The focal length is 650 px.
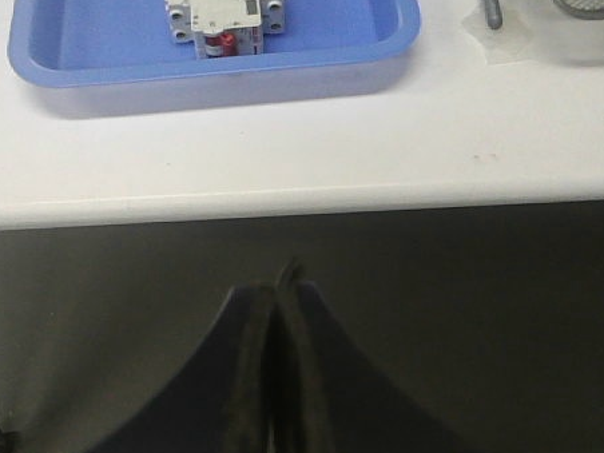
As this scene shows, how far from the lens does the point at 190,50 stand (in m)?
0.432

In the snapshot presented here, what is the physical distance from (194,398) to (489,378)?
1098 mm

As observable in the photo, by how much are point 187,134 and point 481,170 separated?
0.181m

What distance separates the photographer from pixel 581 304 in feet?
3.790

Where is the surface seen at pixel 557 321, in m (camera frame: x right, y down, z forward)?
(0.428, 0.157, 1.143)

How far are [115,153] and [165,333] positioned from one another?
0.814 meters

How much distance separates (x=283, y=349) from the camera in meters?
0.108

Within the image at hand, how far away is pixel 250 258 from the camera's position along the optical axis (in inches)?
47.77

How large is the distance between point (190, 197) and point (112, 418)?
32.85 inches

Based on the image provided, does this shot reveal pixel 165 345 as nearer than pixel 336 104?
No

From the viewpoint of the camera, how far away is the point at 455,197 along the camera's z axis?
0.395 metres

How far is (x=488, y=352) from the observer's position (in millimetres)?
1126

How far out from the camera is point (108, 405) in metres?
1.121

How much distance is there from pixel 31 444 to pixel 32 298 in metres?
0.254

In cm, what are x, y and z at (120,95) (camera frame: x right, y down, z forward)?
(-11.8, -8.5, 41.7)

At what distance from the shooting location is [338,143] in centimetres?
40.5

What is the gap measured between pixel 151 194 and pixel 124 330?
843 mm

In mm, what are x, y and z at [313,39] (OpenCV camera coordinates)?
(8, -127, 439)

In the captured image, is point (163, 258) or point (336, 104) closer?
point (336, 104)

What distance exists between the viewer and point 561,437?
3.509 feet
